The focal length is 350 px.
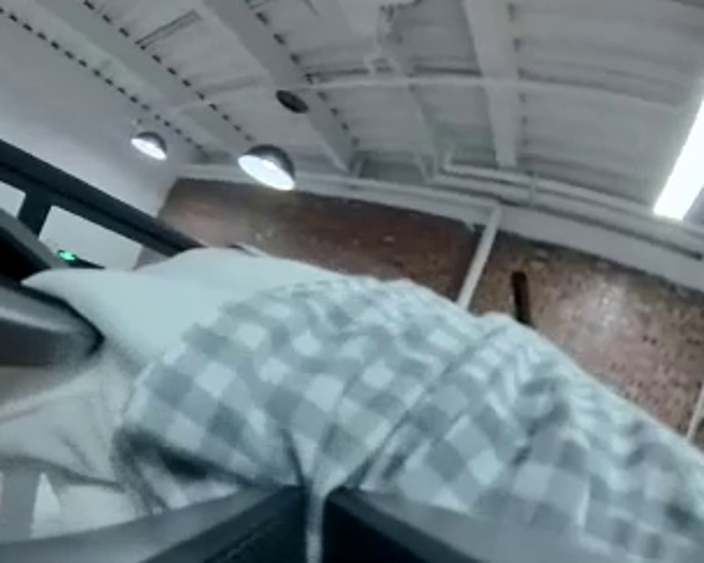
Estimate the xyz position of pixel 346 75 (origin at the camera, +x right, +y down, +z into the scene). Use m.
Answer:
(-0.024, -1.881, 2.998)

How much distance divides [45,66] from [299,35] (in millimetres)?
4090

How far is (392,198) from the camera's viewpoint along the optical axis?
383.7cm

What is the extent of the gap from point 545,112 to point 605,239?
1199mm

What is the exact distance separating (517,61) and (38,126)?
5828 mm

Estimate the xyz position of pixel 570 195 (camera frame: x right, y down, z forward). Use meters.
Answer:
(1.792, -0.721, 2.657)

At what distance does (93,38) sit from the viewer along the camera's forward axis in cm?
289.0

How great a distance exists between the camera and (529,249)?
3057 mm

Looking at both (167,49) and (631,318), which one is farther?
(167,49)

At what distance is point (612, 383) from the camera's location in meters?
2.395

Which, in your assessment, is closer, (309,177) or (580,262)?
(580,262)

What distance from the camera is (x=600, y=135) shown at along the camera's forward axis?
2.312m

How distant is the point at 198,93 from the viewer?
4164mm

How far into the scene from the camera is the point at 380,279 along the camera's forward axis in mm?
3624

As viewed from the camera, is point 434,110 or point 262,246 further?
point 262,246

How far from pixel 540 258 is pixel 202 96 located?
4.471m

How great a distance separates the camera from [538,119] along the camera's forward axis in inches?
99.39

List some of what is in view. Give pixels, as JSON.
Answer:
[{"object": "pillowcase", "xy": [496, 418]}]
